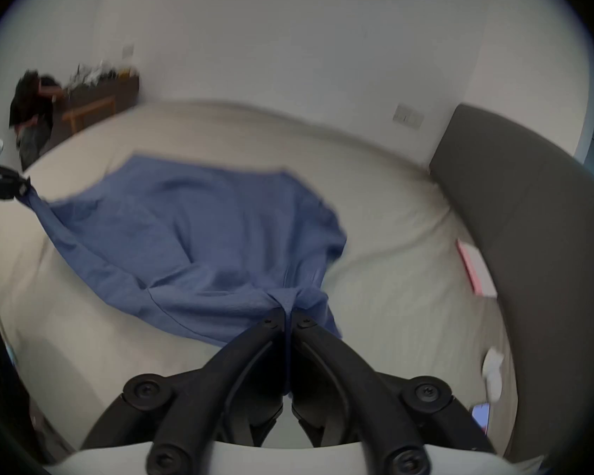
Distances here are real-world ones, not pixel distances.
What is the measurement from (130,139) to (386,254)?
966 mm

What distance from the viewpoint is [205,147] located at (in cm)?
58.1

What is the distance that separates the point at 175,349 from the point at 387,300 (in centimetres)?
34.9

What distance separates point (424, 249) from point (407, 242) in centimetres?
6.0

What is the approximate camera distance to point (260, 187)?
1.468 ft

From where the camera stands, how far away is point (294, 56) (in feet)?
2.582

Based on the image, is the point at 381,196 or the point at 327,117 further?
the point at 327,117

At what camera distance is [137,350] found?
18.1 cm

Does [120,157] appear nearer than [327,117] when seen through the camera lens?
Yes

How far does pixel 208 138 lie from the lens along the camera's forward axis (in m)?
0.643

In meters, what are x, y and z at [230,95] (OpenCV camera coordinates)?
(-0.416, -0.887, 0.995)

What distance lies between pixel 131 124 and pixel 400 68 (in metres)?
1.435

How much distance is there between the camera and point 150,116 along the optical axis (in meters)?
0.756

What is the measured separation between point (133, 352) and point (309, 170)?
2.030ft

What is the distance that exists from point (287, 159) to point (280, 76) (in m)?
0.696

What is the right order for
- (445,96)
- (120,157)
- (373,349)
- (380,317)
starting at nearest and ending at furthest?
(373,349)
(380,317)
(120,157)
(445,96)

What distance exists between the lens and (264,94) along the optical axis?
970 mm

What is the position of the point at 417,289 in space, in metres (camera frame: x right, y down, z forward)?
(0.257, 0.112, 0.369)

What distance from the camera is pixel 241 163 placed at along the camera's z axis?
54.7 centimetres

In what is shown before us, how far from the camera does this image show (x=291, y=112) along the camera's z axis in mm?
1025

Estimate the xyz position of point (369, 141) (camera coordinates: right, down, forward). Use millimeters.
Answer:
(436, -568, 1052)

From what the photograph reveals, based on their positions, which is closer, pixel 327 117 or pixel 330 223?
pixel 330 223

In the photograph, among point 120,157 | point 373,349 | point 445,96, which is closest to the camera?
point 373,349
